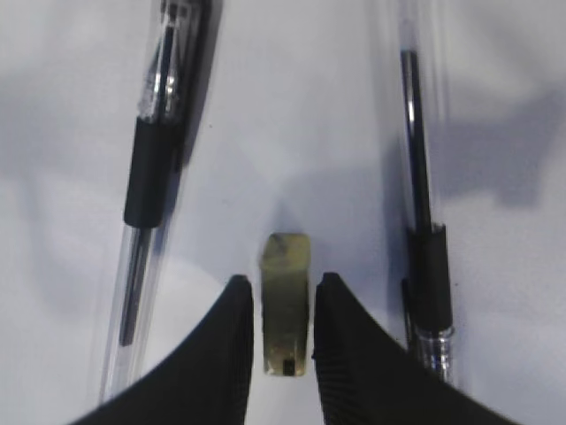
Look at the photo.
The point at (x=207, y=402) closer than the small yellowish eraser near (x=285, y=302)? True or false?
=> True
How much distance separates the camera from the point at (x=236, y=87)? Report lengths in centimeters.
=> It's about 11 cm away.
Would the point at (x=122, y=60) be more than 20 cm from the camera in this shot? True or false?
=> False
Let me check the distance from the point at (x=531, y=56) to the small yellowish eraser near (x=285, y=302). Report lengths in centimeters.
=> About 9 cm apart.
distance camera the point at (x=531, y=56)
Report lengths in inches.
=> Estimated at 4 in.
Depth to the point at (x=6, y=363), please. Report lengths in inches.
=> About 6 in from the camera.
